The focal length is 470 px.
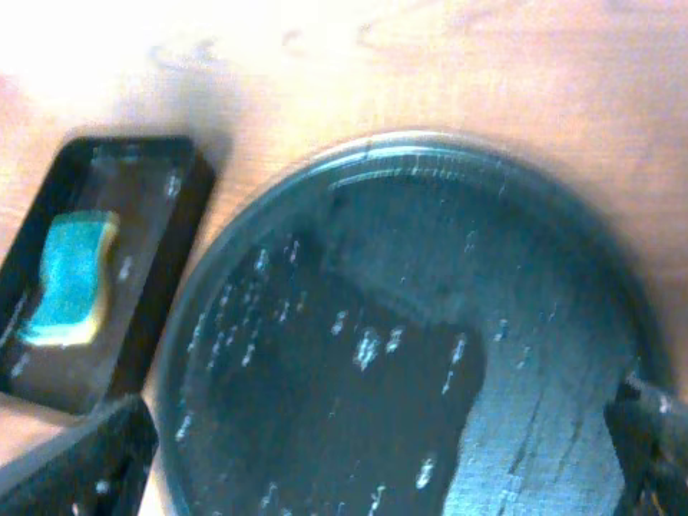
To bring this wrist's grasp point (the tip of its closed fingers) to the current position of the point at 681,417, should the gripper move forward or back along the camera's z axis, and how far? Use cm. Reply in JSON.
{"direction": "back", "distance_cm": 2.2}

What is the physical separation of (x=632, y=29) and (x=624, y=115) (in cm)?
8.7

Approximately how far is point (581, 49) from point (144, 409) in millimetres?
425

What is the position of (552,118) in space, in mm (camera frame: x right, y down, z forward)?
(168, -113, 364)

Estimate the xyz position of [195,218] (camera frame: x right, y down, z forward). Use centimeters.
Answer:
(-13.7, -3.7, 43.9)

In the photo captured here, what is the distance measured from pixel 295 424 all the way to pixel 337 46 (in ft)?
1.217

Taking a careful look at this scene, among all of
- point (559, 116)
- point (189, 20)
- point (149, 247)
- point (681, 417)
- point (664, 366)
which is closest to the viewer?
point (681, 417)

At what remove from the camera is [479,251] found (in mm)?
338

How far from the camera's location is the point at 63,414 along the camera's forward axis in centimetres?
41.1

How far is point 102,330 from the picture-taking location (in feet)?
1.429

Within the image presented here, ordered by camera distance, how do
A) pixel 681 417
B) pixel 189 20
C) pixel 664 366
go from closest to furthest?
pixel 681 417
pixel 664 366
pixel 189 20

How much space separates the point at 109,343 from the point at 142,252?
8.8cm

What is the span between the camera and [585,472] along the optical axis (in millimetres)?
264

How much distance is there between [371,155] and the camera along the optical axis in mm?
389

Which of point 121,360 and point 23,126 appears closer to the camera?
point 121,360

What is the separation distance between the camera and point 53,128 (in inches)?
23.79

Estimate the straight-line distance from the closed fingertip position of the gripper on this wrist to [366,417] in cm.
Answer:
24.0

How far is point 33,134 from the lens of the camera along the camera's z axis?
24.28 inches

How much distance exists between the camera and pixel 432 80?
1.384ft

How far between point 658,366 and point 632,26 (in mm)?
283

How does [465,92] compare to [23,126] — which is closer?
[465,92]

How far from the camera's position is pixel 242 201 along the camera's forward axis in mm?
445

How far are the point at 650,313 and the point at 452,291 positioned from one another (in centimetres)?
12.5

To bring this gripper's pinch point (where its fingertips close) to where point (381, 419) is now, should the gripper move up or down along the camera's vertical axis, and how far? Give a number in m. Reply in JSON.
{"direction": "down", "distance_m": 0.076}

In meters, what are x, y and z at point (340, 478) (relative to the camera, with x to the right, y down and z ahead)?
(-0.002, 0.148, 0.312)

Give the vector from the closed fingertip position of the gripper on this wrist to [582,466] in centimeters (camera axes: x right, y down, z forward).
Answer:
(13.6, 8.9, 17.1)

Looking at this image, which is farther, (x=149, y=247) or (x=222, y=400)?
(x=149, y=247)
